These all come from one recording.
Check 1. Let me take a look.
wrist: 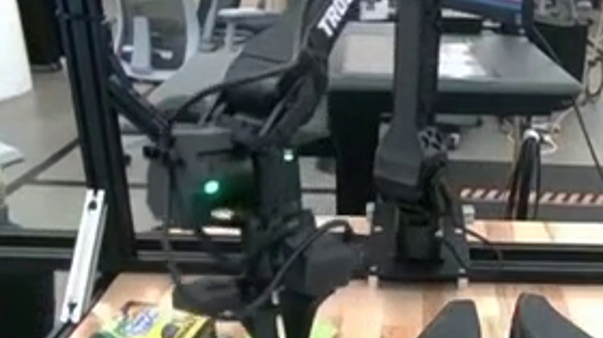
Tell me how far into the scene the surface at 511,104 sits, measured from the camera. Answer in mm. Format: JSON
{"result_mm": 1117}
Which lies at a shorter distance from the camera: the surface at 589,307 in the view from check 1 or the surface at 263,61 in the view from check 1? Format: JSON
{"result": "surface at 263,61 in the view from check 1"}
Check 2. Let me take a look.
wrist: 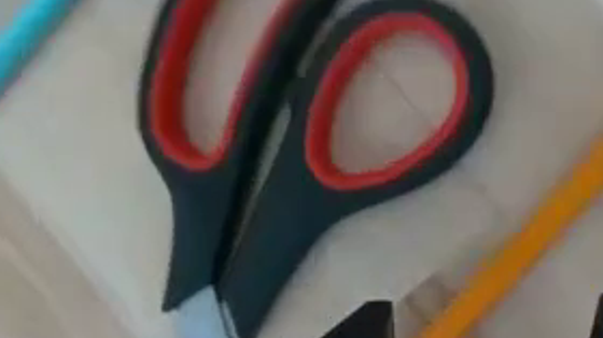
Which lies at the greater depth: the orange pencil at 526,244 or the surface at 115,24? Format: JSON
{"result": "surface at 115,24"}
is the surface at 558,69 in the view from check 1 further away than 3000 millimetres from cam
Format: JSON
{"result": false}
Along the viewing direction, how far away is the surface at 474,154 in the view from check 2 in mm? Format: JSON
{"result_mm": 150}
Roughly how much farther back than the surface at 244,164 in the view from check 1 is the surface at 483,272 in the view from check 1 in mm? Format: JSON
{"result_mm": 236}
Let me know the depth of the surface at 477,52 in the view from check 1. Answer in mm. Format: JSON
{"result_mm": 1329}
